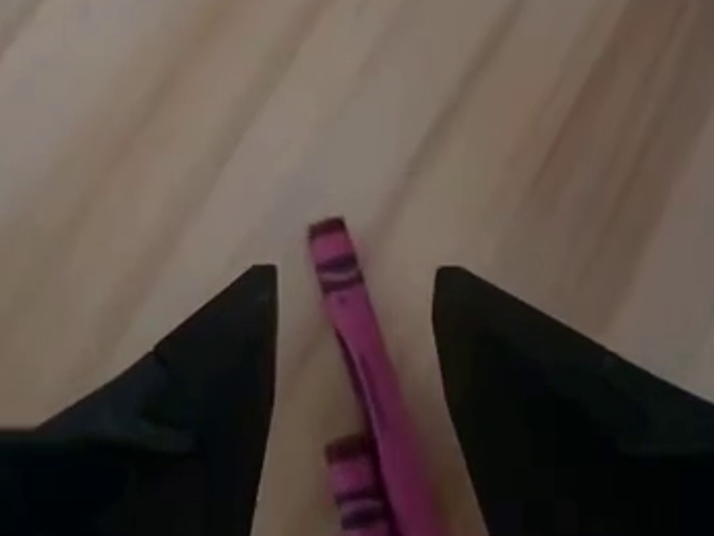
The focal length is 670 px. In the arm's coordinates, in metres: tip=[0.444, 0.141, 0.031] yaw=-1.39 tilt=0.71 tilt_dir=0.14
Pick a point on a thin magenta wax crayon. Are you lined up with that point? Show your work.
Thin magenta wax crayon: pixel (357, 365)
Spot straight below the gripper: (349, 321)
Gap right in the picture: about 0.002 m
Gap up in the picture: about -0.008 m
Picture right, in the arm's axes = (cos(yaw), sin(yaw)) = (cos(-1.39), sin(-1.39)) = (0.180, -0.984)
Picture up, in the arm's axes = (-sin(yaw), cos(yaw)) = (0.984, 0.180)
Move = gap right * picture right + gap up * picture up = 0.002 * (0.180, -0.984) + (-0.008) * (0.984, 0.180) = (-0.008, -0.003) m
Goal = tip + move = (0.444, 0.141) + (-0.008, -0.003) = (0.436, 0.138) m
Length of the move = sqrt((-0.008)^2 + (-0.003)^2) = 0.009 m
Lined up (within 0.02 m)? 0.009 < 0.02, so yes
